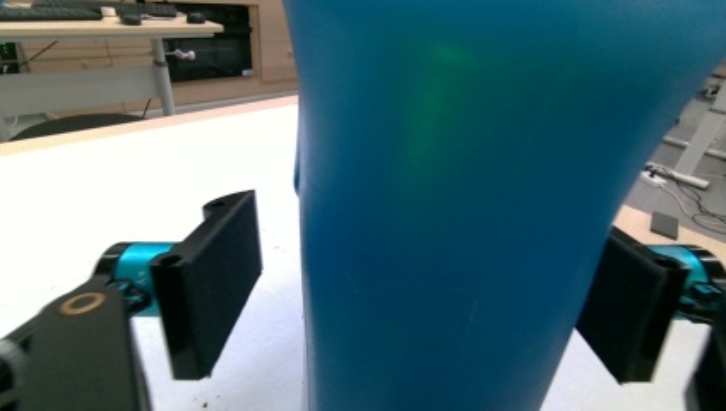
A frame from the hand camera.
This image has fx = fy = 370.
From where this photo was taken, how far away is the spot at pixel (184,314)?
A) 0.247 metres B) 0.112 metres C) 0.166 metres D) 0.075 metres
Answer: D
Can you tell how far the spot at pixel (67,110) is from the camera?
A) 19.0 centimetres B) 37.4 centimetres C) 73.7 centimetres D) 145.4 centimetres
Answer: D
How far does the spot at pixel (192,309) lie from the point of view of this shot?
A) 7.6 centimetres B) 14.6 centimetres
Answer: A
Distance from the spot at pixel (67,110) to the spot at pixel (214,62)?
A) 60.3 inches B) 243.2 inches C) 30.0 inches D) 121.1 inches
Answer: C
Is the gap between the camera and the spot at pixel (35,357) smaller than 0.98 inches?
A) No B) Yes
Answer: A
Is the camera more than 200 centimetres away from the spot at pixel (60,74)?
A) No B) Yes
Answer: A
